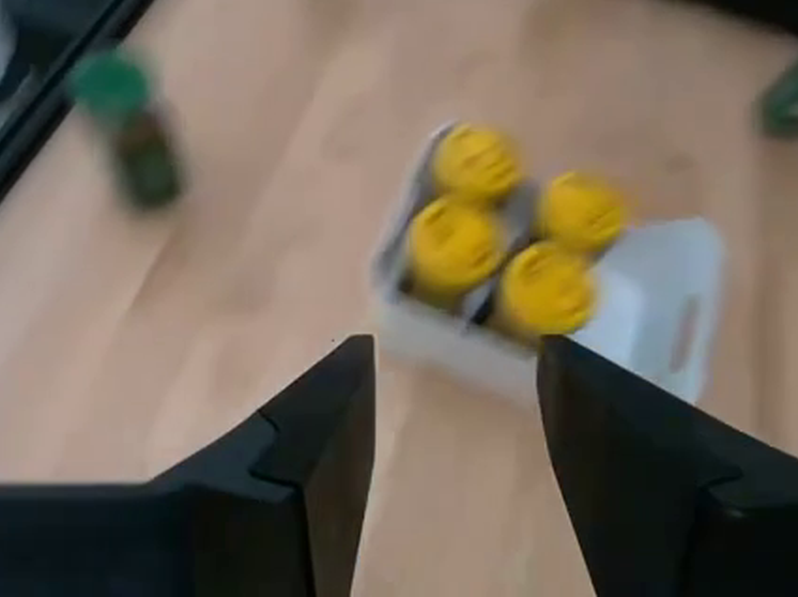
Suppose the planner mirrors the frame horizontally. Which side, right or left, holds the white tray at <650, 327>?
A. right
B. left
B

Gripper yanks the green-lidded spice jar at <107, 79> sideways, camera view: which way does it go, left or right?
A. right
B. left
A

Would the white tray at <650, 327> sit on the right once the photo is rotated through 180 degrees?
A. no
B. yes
A

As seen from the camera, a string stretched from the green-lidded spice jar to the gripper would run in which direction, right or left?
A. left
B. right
B

